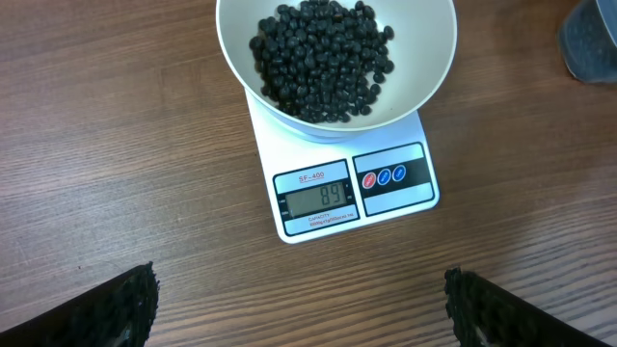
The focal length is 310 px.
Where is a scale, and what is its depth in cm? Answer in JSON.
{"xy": [348, 184], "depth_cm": 27.9}
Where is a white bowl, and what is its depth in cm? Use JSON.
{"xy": [420, 19], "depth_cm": 25.2}
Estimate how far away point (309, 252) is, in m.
0.286
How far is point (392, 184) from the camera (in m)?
0.283
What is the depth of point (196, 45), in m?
0.313
